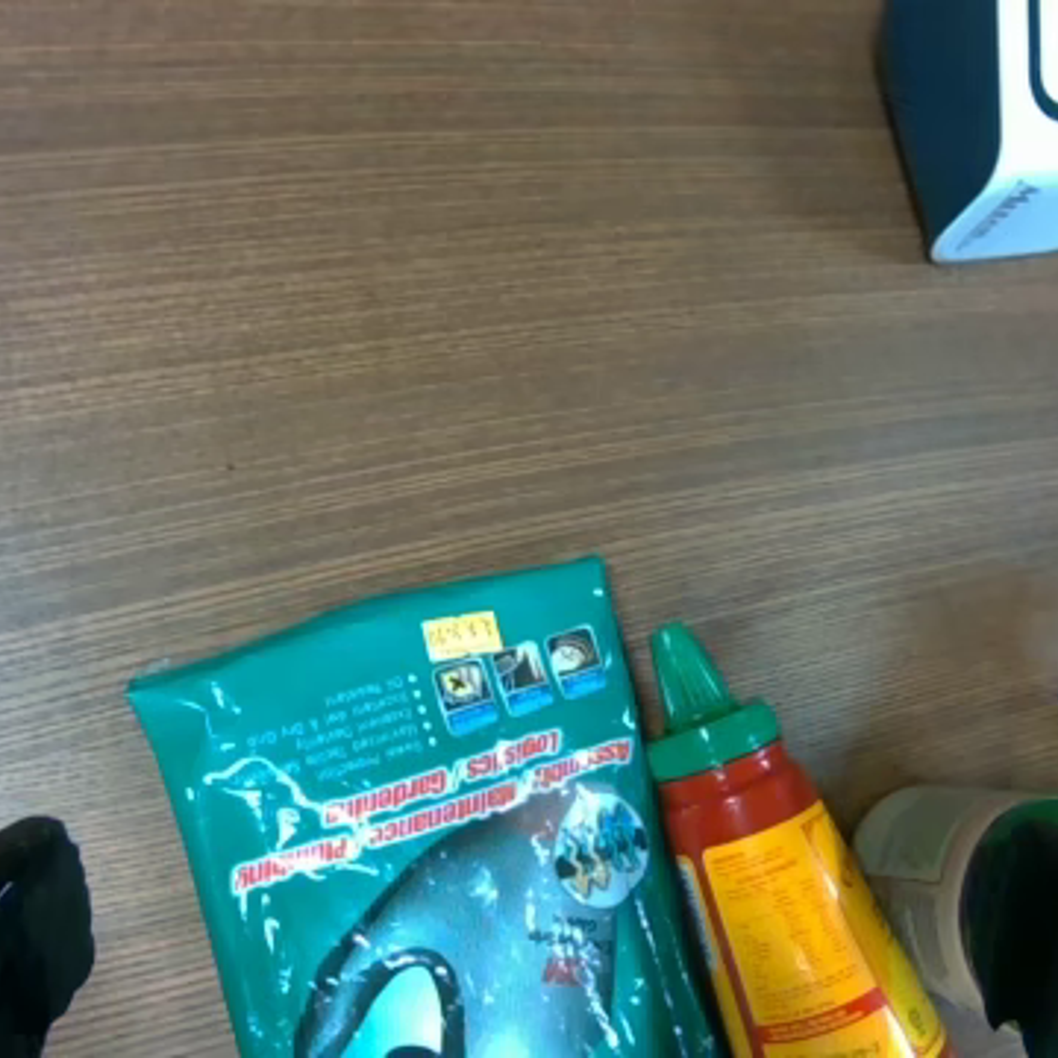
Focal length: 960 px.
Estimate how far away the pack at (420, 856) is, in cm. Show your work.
Physical size ≈ 12.6 cm
Endpoints: (204, 908), (650, 802)
Apparent size = √((650 - 204)² + (908 - 802)²) = 458 px
Distance from the camera = focal length × physical size / apparent size = 960 × 12.6 / 458 = 26.4 cm
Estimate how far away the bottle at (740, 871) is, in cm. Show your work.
Physical size ≈ 4.6 cm
Endpoints: (688, 898), (832, 825)
Apparent size = √((832 - 688)² + (898 - 825)²) = 161 px
Distance from the camera = focal length × physical size / apparent size = 960 × 4.6 / 161 = 27.4 cm
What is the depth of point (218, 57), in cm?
30.6
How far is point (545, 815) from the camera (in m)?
0.271
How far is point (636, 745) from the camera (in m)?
0.284
